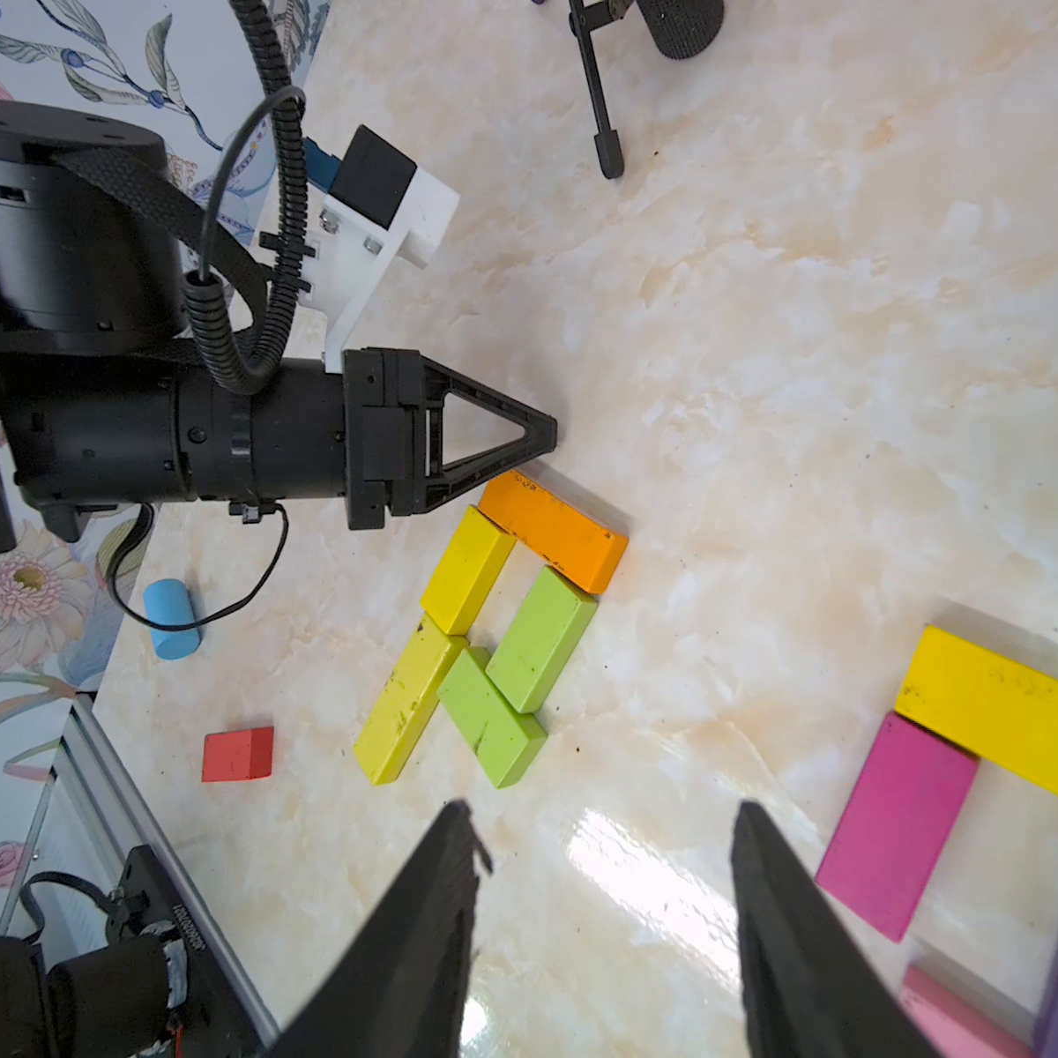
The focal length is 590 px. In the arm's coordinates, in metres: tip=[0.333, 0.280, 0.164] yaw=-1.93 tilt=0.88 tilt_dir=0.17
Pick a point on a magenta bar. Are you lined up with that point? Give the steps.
Magenta bar: pixel (897, 825)
Where the gripper would land if lowered vertically: (831, 756)
Offset right in the picture ≈ 0.022 m
Offset up in the picture ≈ -0.017 m
Picture right, in the arm's axes = (cos(yaw), sin(yaw)) = (cos(-1.93), sin(-1.93)) = (-0.352, -0.936)
Picture up, in the arm's axes = (-sin(yaw), cos(yaw)) = (0.936, -0.352)
Move = offset right × picture right + offset up × picture up = 0.022 × (-0.352, -0.936) + (-0.017) × (0.936, -0.352) = (-0.024, -0.015) m
Target = tip + move = (0.333, 0.280) + (-0.024, -0.015) = (0.309, 0.265) m
Length of the move = √((-0.024)² + (-0.015)²) = 0.028 m
Lined up (within 0.02 m)? 0.028 ≥ 0.02, so no
